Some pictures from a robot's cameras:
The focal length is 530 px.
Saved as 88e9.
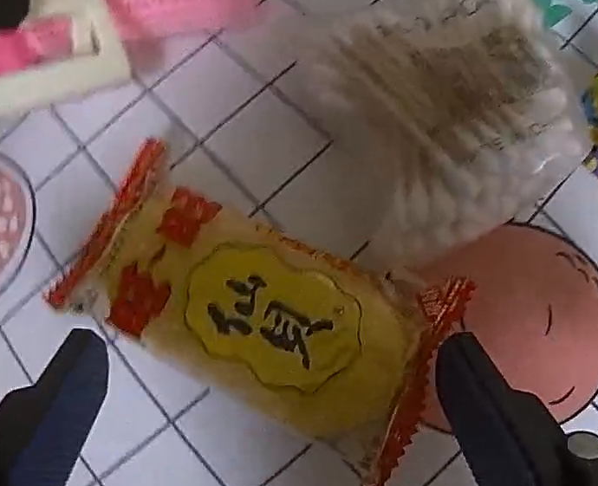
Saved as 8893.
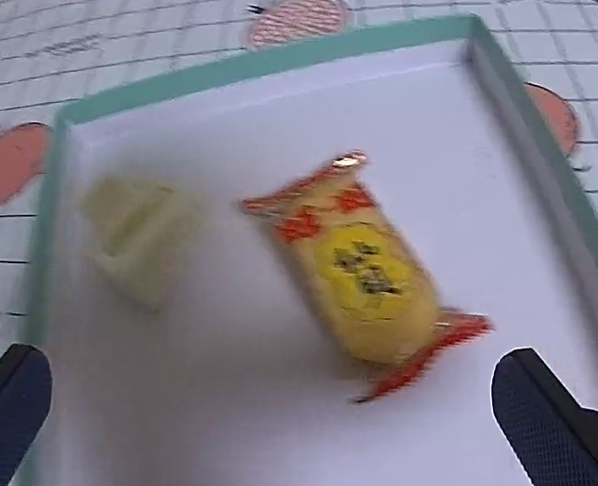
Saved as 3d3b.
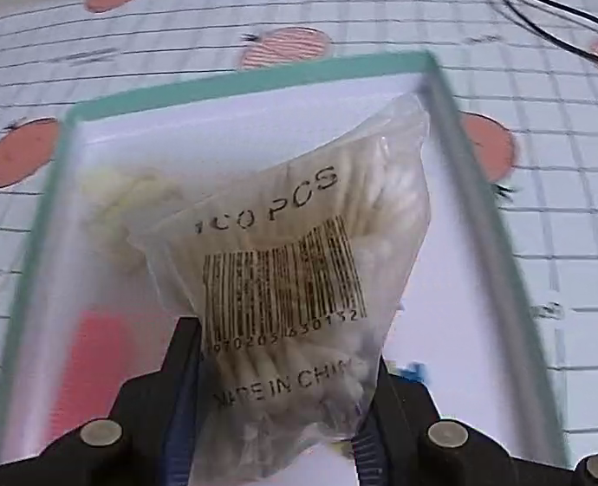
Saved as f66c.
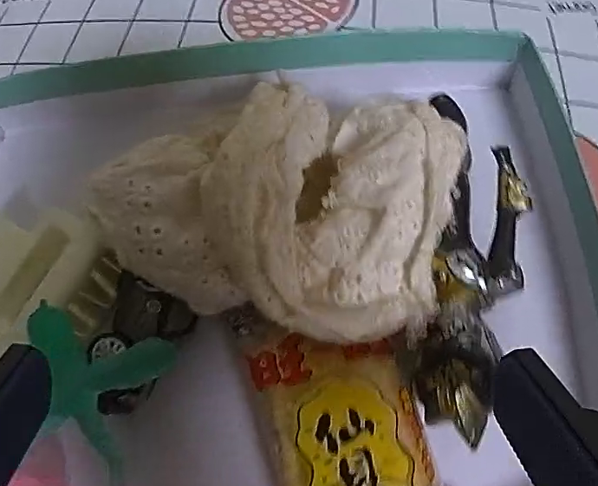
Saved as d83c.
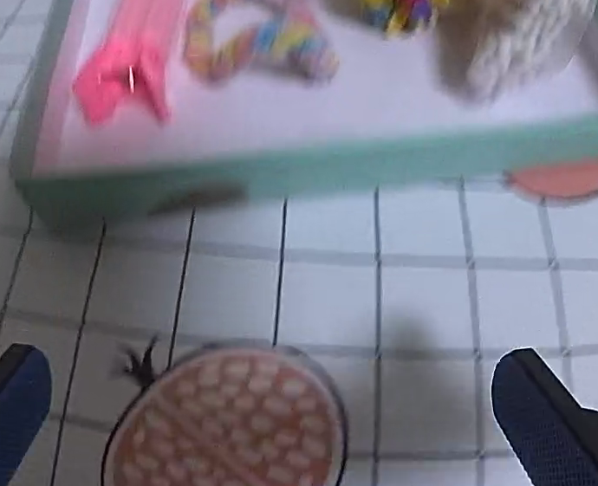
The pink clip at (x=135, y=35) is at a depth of 17.4 cm.
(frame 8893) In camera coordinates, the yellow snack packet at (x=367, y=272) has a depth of 18.9 cm.
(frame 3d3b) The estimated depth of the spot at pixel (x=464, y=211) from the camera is 26.3 cm.
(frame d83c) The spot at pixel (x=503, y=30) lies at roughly 16.7 cm from the camera.
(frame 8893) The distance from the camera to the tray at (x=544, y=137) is 21.0 cm.
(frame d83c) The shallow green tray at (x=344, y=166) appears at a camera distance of 15.5 cm.
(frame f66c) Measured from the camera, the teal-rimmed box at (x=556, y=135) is 17.1 cm away.
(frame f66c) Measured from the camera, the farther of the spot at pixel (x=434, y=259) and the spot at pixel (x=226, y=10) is the spot at pixel (x=226, y=10).
